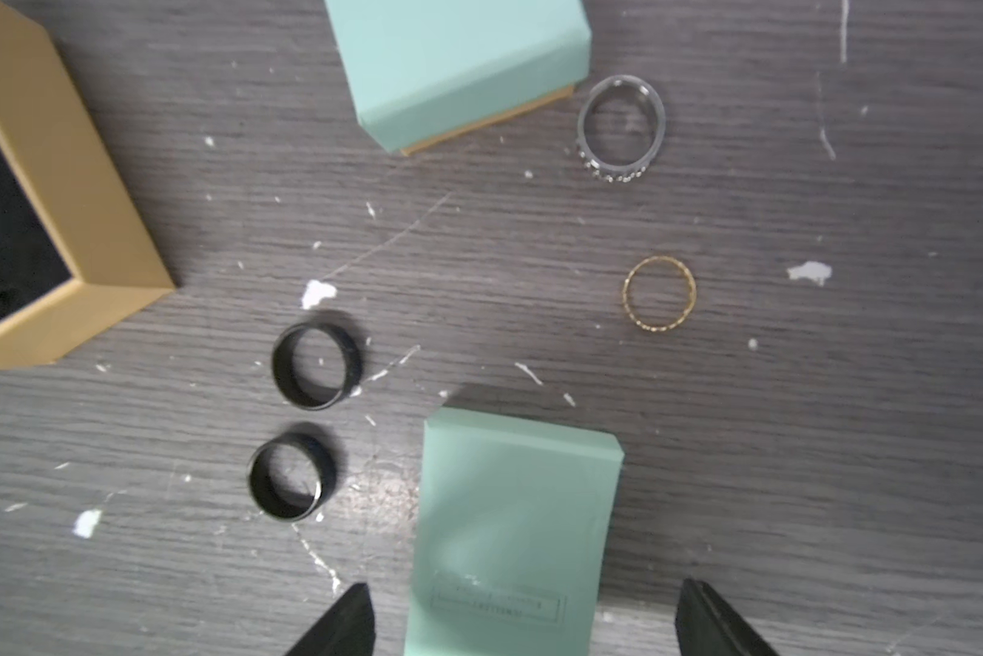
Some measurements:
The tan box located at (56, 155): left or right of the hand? left
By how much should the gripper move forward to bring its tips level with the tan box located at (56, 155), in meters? 0.052
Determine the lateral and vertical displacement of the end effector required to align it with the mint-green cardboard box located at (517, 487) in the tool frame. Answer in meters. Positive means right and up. [-0.006, 0.021]
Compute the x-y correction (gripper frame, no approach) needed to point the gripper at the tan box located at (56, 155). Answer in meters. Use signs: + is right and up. [-0.125, 0.087]
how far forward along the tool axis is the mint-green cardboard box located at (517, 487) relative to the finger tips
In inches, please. 0.5
